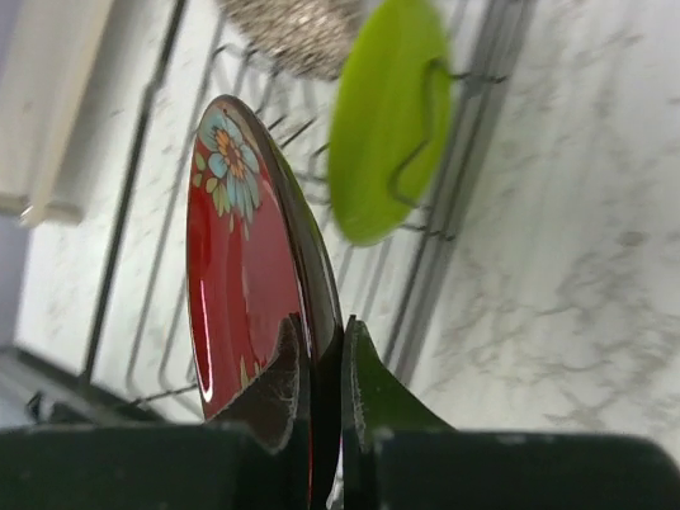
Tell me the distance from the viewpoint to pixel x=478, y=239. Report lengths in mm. 343 millimeters
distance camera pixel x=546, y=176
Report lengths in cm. 32.2 centimeters
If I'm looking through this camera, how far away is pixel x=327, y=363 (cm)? 11.1 centimeters
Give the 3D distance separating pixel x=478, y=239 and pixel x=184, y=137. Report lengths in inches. 13.6 inches
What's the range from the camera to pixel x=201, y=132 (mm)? 196 millimeters
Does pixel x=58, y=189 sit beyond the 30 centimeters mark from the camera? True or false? true
